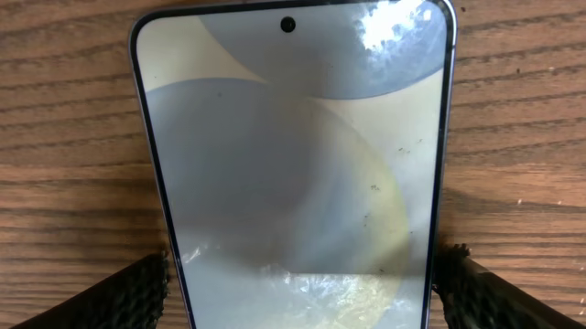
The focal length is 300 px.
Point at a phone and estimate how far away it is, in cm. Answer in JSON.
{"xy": [294, 88], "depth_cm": 7.4}
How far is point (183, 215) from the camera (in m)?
0.086
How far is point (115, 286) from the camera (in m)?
0.070
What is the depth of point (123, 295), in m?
0.071
